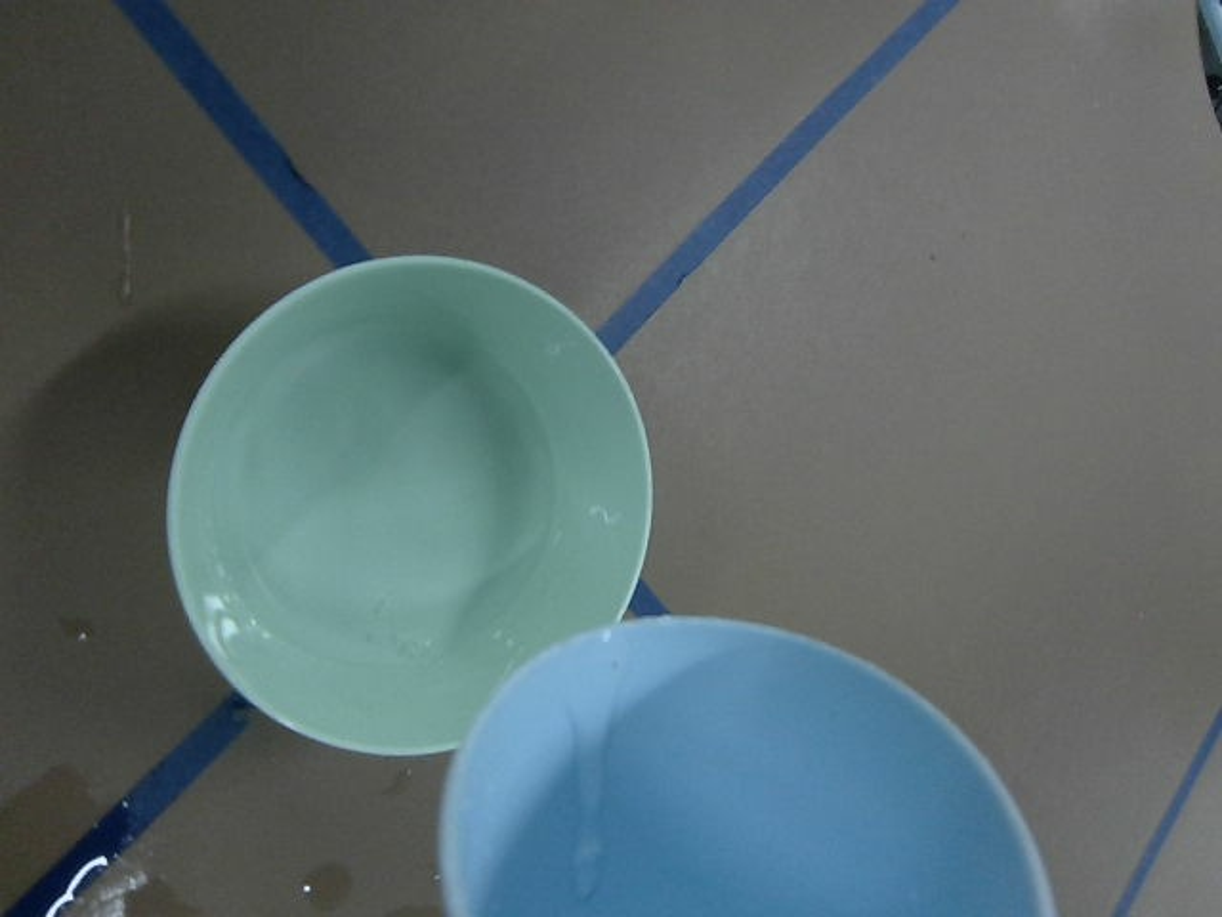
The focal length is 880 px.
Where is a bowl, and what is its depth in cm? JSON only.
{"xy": [409, 478], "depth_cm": 25.0}
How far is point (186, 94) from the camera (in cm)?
22.1
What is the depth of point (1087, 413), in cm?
40.6
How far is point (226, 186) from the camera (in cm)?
22.6
